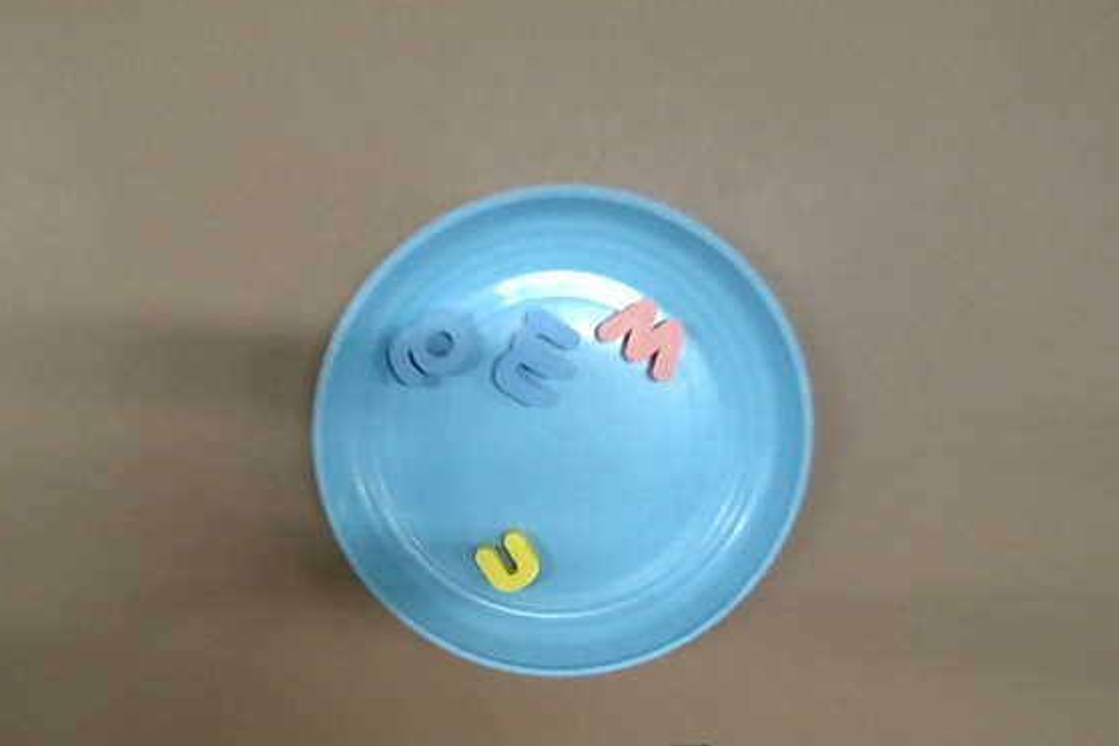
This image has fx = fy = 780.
For a two-finger grasp, how wide is the blue plate, in inches? About 7.8 inches.
Looking at this photo, what's the depth of the blue plate, in inches? About 13.1 inches.
